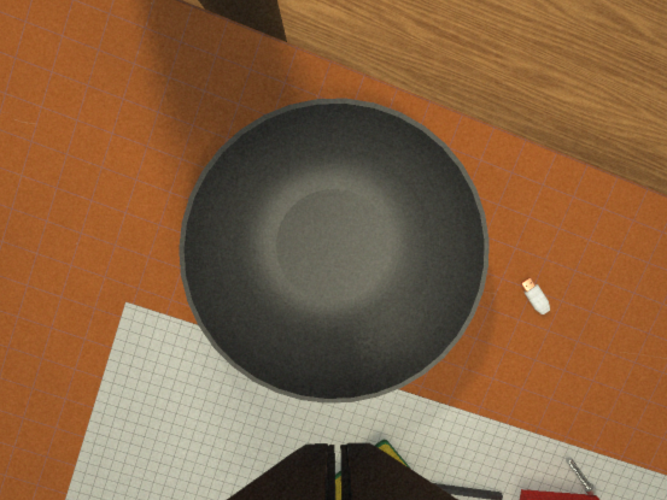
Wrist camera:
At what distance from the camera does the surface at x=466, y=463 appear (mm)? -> 415
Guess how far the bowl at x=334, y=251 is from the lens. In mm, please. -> 379
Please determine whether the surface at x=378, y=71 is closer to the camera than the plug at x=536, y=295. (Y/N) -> N
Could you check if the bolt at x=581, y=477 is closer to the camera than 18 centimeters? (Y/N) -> N
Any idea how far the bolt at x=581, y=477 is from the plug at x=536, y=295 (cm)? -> 14.7
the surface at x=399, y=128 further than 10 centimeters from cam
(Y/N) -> Y
